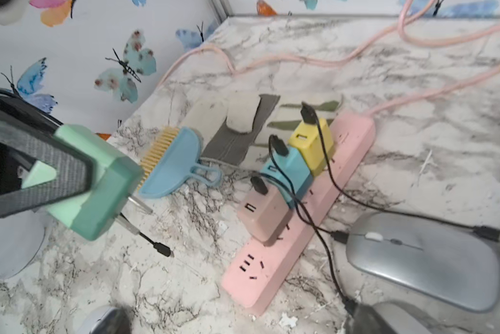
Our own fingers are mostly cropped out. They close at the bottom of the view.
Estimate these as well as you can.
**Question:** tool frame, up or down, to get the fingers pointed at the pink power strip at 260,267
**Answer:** down

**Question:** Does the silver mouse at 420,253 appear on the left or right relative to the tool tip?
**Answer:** right

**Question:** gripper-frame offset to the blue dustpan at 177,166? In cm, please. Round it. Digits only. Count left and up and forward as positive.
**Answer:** [8, -15, 35]

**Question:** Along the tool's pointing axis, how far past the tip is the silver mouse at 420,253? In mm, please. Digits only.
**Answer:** 135

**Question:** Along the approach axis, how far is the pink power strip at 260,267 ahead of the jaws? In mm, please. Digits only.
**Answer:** 160

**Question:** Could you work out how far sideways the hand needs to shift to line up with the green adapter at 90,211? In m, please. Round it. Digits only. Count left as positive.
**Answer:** 0.07

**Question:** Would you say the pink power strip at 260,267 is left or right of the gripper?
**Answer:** right

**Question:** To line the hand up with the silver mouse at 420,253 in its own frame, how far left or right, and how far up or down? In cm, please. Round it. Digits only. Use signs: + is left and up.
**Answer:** [-15, -10]

